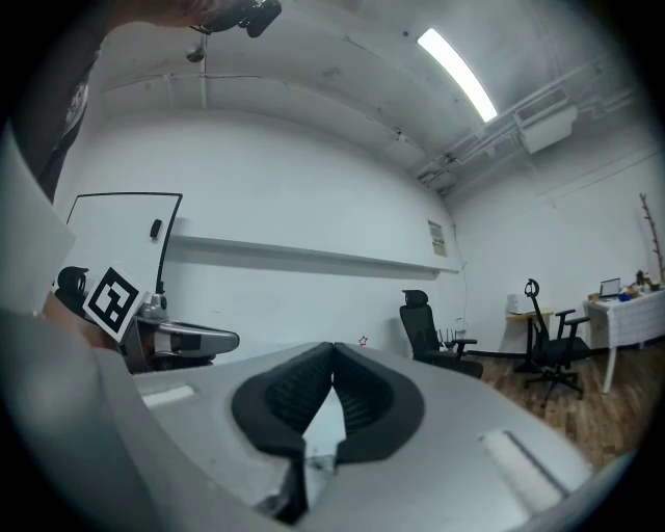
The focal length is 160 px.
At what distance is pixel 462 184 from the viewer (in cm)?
220.0

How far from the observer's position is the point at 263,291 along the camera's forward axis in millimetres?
1139

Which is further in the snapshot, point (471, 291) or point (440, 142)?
point (471, 291)

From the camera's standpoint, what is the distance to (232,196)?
1.024 metres

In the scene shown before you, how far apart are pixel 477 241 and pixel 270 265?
305.9 centimetres

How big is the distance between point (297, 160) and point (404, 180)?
65.69 inches

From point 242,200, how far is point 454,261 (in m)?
3.041

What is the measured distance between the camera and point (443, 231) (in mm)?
2313

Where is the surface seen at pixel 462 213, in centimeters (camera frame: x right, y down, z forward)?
(236.5, -95.2, 230.8)

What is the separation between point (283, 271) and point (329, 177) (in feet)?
3.451

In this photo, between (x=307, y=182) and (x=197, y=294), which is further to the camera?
(x=307, y=182)

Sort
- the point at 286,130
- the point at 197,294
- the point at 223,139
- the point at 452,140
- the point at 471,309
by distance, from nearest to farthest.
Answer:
the point at 197,294, the point at 223,139, the point at 286,130, the point at 452,140, the point at 471,309

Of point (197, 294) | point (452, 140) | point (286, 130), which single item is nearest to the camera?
point (197, 294)

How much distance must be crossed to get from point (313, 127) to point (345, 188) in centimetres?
98.6

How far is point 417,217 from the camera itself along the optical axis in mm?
2015

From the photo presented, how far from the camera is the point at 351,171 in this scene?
163.9cm

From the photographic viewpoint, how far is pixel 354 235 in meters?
1.438

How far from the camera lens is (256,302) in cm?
109.7

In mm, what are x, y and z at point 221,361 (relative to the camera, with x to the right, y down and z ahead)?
(-809, 693, 889)

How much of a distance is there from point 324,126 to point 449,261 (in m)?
2.650

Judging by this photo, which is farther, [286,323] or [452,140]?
[452,140]

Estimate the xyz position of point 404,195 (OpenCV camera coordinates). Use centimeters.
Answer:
(100.9, -98.9, 200.3)

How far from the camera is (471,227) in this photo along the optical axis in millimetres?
2167
